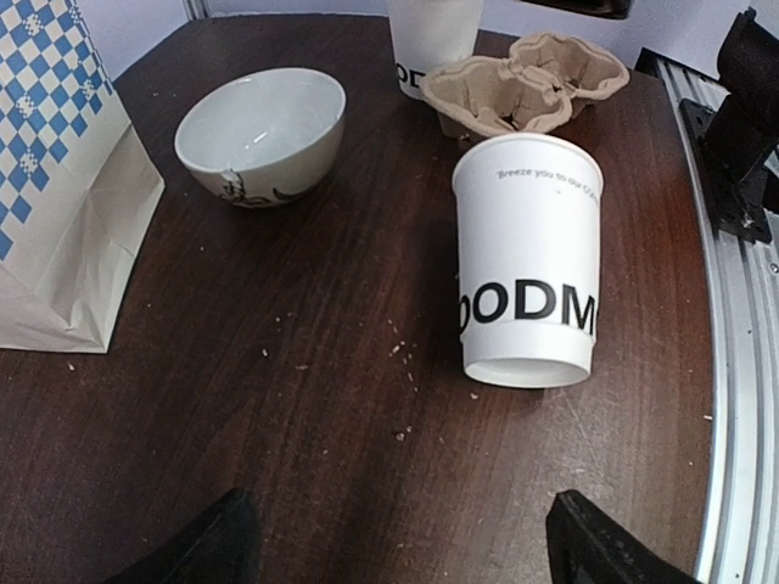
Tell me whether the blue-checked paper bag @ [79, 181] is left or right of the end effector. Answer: Left, that's it.
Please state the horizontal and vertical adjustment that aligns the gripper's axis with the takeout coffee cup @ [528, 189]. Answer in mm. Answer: To line the gripper up with the takeout coffee cup @ [528, 189] in its own frame, it should move 57 millimeters to the right and 62 millimeters up.
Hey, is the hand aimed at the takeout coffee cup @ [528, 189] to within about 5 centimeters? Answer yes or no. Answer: No
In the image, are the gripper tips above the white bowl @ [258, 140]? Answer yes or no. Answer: No.
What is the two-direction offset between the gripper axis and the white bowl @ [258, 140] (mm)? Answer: In the gripper frame, pointing the fingers straight at the white bowl @ [258, 140] calls for a shift of 111 millimeters to the left and 84 millimeters up.
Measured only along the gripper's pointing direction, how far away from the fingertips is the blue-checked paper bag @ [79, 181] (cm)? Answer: That'd be 14 centimeters.
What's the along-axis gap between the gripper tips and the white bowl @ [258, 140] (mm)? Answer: About 243 millimeters, forward only.
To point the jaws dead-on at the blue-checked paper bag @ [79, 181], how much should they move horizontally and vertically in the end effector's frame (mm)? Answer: Move the gripper 198 millimeters to the left and 76 millimeters up.
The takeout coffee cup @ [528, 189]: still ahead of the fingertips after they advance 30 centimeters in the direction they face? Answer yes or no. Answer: No
